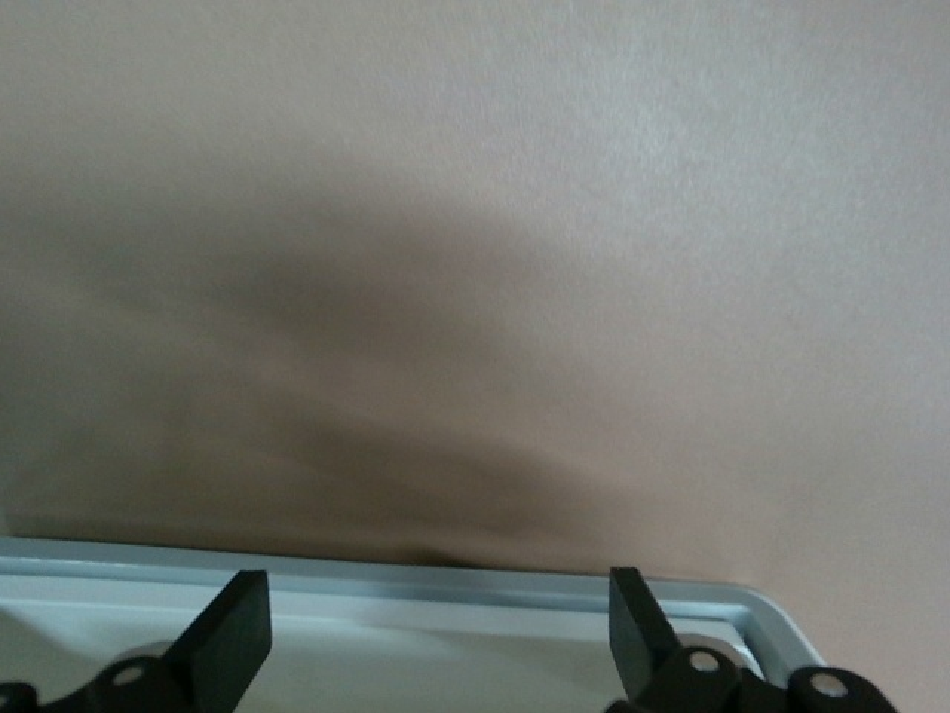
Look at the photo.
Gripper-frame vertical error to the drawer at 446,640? down: 0.025 m
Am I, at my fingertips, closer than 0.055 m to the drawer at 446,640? yes
